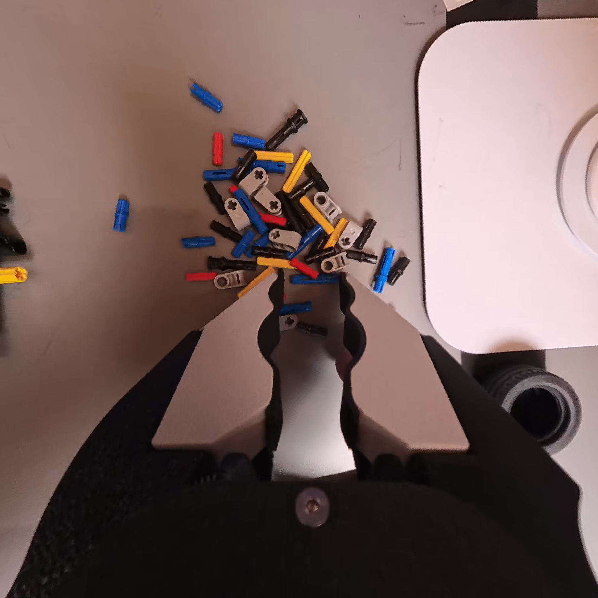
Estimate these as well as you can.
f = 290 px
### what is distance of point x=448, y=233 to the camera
Its depth is about 15.0 cm.

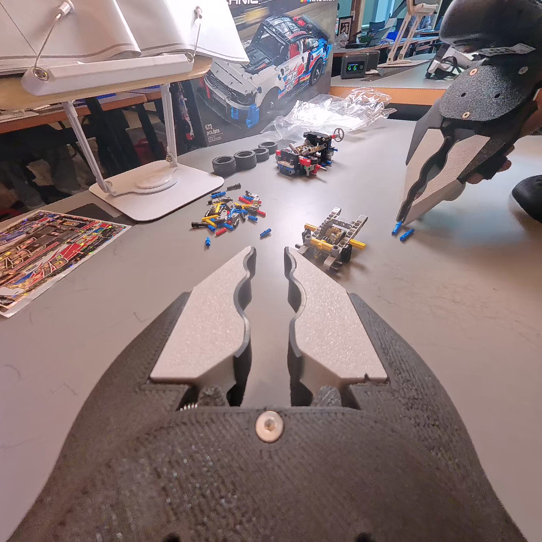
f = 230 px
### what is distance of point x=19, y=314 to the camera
Its depth is about 22.4 cm.

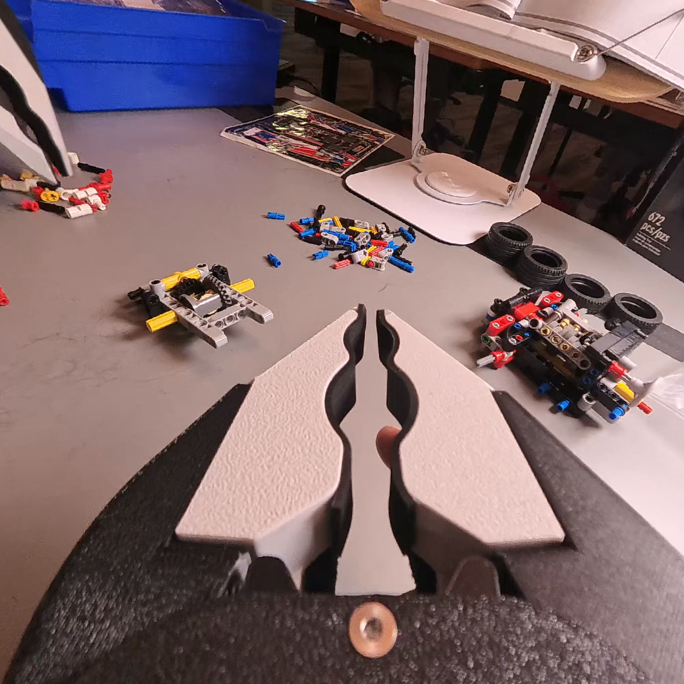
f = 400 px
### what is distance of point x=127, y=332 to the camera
Its depth is about 26.1 cm.

